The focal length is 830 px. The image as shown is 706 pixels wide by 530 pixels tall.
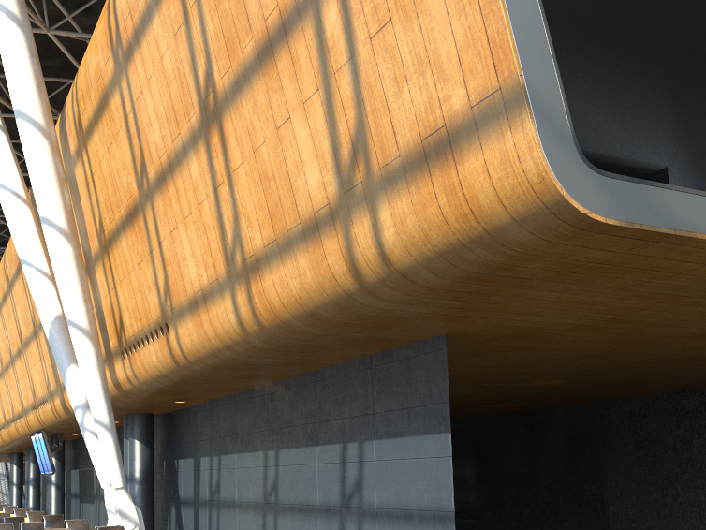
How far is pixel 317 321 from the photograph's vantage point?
8091mm

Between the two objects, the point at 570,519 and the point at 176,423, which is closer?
the point at 176,423

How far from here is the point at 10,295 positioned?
22642 mm

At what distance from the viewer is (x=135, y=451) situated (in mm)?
17582

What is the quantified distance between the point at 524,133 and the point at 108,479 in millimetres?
12441

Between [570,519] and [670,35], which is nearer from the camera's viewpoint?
[670,35]

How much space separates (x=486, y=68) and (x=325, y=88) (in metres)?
1.94

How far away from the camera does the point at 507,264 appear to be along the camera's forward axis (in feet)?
19.5

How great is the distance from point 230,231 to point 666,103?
920 centimetres

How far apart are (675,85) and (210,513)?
1133 cm

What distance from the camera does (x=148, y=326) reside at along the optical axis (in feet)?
39.8

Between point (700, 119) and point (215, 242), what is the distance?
32.5 ft

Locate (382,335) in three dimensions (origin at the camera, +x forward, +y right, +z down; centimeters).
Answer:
(877, 31, 75)

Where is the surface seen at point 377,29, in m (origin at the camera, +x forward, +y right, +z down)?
(6.11, 0.17, -1.64)

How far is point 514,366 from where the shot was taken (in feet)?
38.5

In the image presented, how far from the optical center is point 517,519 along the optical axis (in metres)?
23.1

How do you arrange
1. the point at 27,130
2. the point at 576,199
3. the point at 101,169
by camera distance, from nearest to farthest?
the point at 576,199 → the point at 101,169 → the point at 27,130

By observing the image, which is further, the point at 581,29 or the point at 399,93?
the point at 581,29

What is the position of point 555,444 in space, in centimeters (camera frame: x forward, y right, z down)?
(2210, 553, 487)

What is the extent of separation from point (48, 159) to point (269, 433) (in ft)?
18.8

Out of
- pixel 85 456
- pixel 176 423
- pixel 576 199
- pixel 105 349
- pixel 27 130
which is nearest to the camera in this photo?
pixel 576 199

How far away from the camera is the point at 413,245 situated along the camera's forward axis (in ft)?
20.3

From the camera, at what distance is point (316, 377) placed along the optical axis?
11467 mm
